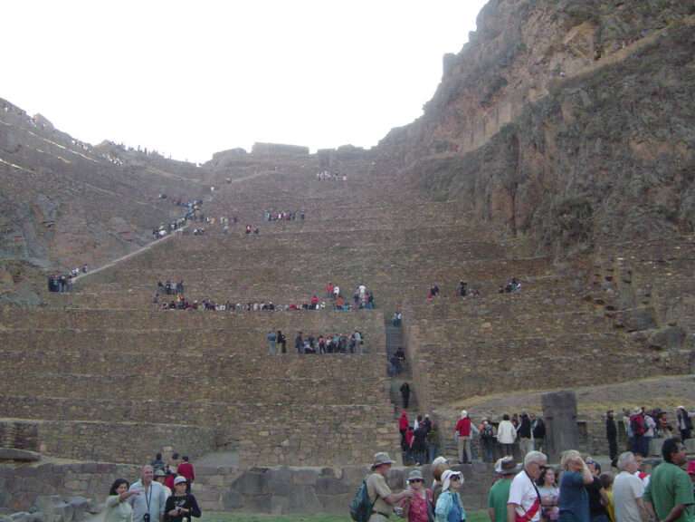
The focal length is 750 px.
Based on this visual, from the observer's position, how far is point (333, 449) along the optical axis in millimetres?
18375

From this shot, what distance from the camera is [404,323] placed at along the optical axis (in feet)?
88.9

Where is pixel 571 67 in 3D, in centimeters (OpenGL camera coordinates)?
(1156, 997, -3888)

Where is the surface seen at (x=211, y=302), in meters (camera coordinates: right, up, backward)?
(-5.66, -1.71, -31.33)

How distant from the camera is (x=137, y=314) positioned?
1112 inches

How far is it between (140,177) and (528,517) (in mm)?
46423

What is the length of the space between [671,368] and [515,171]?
16.5 m

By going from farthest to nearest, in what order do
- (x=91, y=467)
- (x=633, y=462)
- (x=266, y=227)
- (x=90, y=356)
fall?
(x=266, y=227)
(x=90, y=356)
(x=91, y=467)
(x=633, y=462)

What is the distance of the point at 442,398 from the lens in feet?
69.5

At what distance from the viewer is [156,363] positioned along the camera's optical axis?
24.9m

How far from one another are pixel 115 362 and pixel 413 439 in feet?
38.9

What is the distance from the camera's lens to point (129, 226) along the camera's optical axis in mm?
42094

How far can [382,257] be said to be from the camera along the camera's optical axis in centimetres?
3419

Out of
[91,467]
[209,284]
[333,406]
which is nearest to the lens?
[91,467]

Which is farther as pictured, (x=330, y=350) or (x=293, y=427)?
(x=330, y=350)

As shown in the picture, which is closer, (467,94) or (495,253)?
(495,253)

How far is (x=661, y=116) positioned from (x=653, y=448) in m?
17.4

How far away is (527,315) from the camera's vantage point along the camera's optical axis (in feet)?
80.4

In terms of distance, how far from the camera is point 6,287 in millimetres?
30938

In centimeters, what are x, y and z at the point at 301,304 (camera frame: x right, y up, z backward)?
(-184, -176, -3027)

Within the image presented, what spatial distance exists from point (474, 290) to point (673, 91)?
11.0 metres

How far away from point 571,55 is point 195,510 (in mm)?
35873

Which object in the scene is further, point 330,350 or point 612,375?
point 330,350
